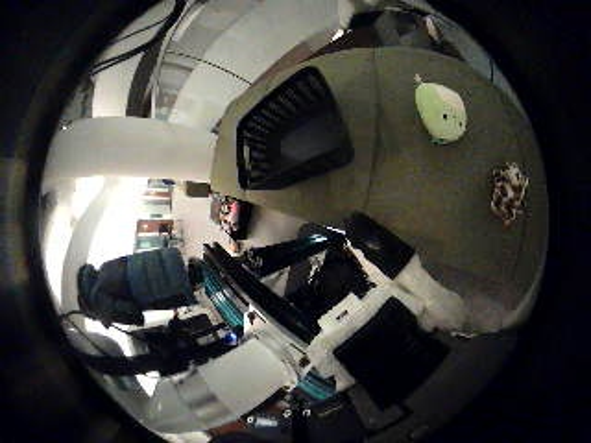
How far does the black slatted container lie from the point of view of this shot? In millimeters, please. Just the number. If something is missing from the image, reply 'n/a'. 479
